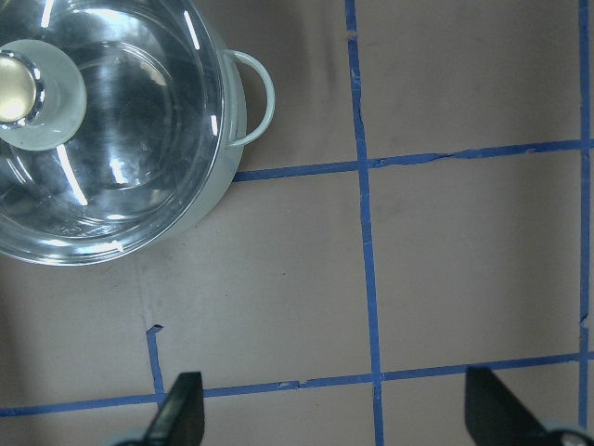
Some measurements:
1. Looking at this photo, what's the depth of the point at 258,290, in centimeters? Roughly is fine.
Around 47 centimeters.
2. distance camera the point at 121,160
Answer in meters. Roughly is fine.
Around 0.37 meters.
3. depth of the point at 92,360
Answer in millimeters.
Around 474 millimeters.
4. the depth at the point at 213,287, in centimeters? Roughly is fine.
Around 47 centimeters.
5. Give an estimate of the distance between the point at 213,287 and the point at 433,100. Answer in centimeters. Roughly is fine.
Around 30 centimeters.
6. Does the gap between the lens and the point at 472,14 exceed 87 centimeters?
No.
